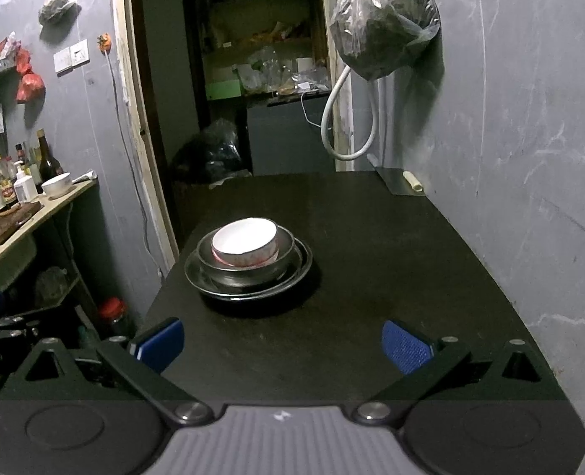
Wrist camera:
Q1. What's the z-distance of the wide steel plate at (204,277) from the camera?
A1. 394 millimeters

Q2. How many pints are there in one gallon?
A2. Eight pints

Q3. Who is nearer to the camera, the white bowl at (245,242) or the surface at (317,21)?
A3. the white bowl at (245,242)

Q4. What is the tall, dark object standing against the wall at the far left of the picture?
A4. A dark glass bottle

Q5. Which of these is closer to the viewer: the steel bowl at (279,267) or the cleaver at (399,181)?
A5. the steel bowl

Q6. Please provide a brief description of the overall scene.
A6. A gripper with blue-tipped fingers faces a dark table on which white and metallic dishes are stacked. Grey walls surround the table, and a wooden counter holding bottles and other household items stands on the left. Cluttered shelves are visible in the background, and a plastic bag and a pale hose hang near the right-hand wall.

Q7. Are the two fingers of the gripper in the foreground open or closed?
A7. Open

